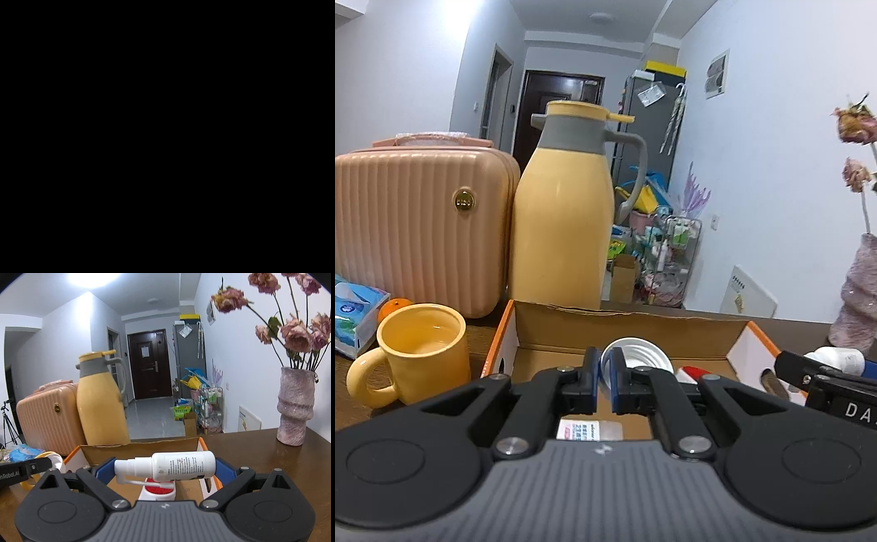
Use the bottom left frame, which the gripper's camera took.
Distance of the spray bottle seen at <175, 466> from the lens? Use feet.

0.4 feet.

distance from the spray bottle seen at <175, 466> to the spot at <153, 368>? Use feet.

15.0 feet.

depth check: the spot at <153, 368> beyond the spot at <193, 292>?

Yes.

